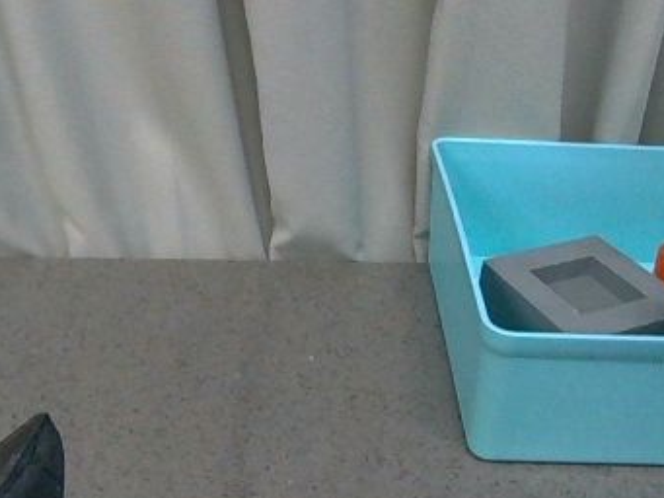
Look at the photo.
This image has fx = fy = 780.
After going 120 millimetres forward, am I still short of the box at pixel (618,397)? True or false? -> true
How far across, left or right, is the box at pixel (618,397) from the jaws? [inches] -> right: 6.2
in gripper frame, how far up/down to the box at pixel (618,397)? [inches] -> down: 7.4
